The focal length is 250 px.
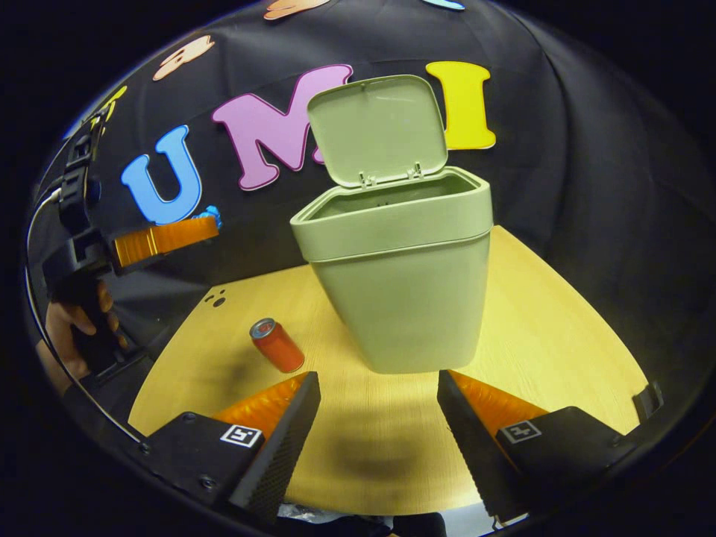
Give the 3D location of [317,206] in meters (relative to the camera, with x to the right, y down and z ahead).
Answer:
(-0.052, -0.089, 0.291)

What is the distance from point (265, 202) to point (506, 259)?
0.638m

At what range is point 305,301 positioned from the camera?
60.9cm

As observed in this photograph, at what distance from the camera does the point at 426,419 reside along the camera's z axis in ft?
0.838

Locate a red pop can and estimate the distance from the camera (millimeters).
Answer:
(277, 346), 368 millimeters

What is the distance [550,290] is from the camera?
36.7 centimetres

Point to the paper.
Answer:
(210, 214)

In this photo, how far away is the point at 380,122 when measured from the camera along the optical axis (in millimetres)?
291

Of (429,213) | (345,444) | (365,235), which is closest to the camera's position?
(429,213)

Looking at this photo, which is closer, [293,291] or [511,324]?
[511,324]

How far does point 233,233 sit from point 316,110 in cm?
50.6

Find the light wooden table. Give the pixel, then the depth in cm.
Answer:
[553, 335], 28.4 cm

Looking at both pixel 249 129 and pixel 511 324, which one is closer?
pixel 511 324

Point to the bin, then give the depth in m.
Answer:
(396, 268), 0.216 m

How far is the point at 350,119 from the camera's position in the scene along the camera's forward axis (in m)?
0.293

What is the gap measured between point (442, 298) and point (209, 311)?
2.581ft

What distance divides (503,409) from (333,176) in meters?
0.386

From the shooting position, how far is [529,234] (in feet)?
2.073

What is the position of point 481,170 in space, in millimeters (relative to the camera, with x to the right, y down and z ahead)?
(314, -293, 513)

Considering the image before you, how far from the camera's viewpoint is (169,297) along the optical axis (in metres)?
0.764

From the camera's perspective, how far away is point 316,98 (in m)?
0.270
